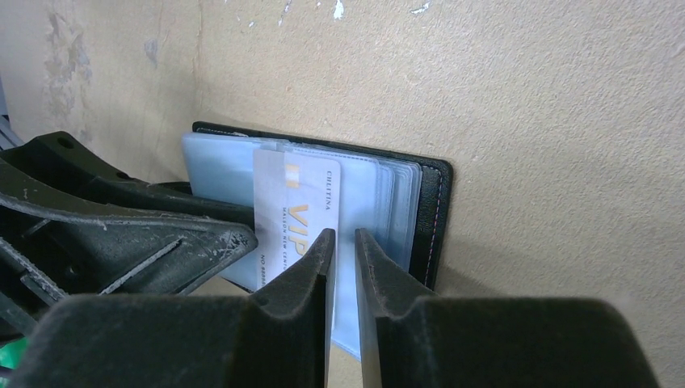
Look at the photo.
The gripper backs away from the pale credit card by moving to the right.
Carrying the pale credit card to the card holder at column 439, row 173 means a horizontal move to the right in the frame.
